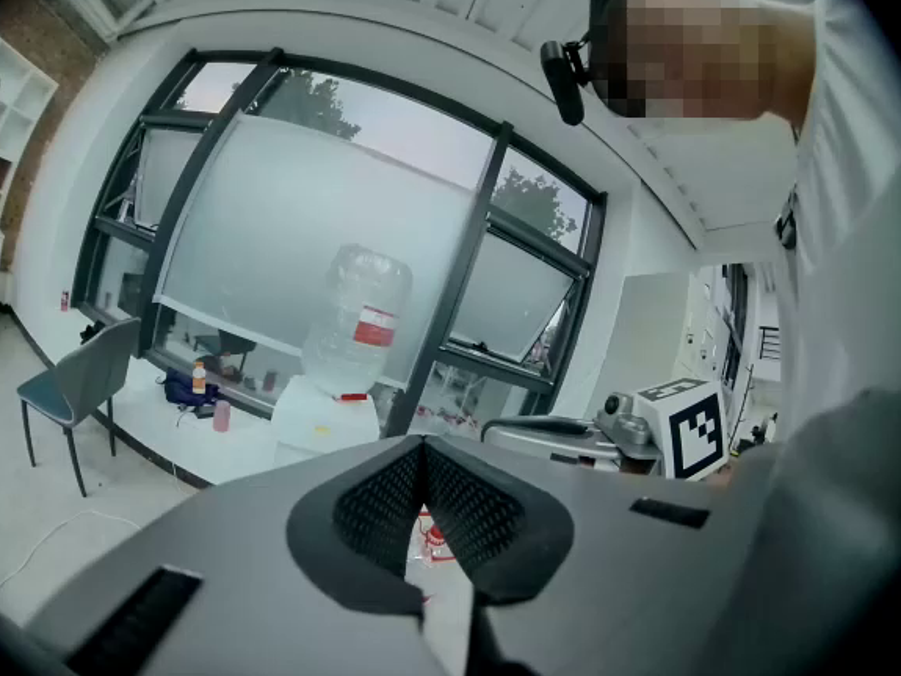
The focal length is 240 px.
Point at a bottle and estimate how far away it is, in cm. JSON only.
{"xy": [345, 350], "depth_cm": 61.7}
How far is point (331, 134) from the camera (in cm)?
113.8
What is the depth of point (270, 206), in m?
1.092
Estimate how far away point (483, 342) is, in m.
1.527
